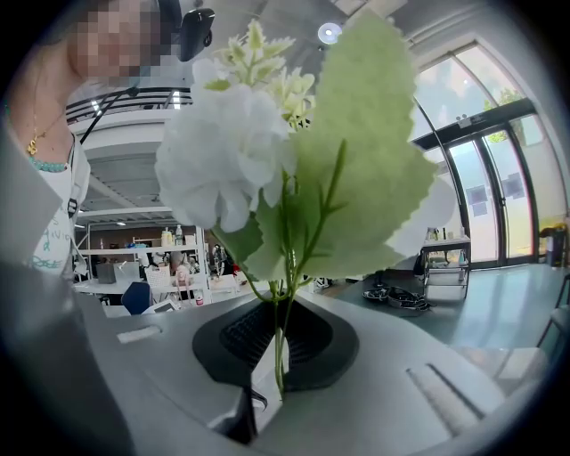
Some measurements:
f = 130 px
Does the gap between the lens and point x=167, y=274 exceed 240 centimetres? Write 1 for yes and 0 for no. 0
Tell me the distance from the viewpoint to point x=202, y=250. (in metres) 1.287 metres
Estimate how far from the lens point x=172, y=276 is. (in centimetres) 119.1 centimetres
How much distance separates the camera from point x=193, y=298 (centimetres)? 132.8 centimetres
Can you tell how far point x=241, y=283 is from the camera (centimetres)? 407.2 centimetres
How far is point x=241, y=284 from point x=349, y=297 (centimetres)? 328.4 centimetres
